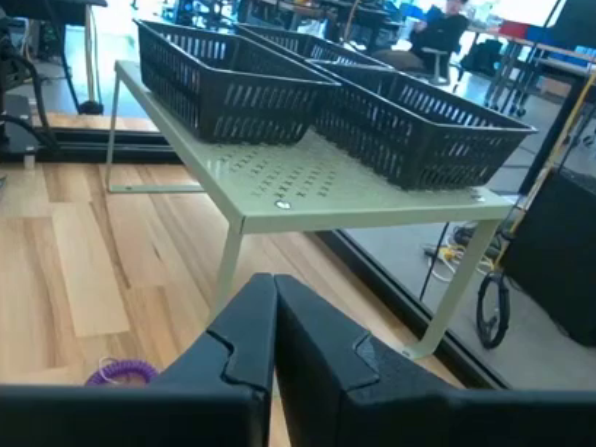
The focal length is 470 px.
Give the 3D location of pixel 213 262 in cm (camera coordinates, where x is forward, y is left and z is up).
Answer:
(46.9, 8.6, -4.0)

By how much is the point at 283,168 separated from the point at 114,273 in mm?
197

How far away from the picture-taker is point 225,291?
27.3cm

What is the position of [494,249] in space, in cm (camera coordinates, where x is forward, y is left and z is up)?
(264.4, -102.3, -13.7)

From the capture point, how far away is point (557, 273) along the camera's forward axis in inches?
88.89

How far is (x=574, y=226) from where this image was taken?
220.1 centimetres

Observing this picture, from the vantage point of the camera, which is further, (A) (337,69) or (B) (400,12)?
(B) (400,12)

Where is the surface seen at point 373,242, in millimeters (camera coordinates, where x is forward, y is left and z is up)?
(2489, -376, -96)

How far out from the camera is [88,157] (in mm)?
579

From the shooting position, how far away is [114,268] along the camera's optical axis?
1.358ft

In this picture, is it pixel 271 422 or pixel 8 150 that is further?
pixel 8 150

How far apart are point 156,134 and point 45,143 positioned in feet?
0.53

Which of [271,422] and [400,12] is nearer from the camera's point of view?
[271,422]

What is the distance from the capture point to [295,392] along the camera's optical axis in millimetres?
83

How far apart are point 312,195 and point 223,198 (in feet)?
0.19

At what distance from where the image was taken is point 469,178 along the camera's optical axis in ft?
1.20

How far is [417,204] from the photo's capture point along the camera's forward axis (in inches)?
12.81

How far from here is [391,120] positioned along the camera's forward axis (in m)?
0.34

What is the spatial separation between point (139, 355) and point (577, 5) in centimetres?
334.4

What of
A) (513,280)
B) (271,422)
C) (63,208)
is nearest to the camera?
(271,422)

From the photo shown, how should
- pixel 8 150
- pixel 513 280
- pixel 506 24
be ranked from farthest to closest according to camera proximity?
1. pixel 506 24
2. pixel 513 280
3. pixel 8 150

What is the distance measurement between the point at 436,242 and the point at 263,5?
2.77 meters

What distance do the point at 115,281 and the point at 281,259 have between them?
0.18 m
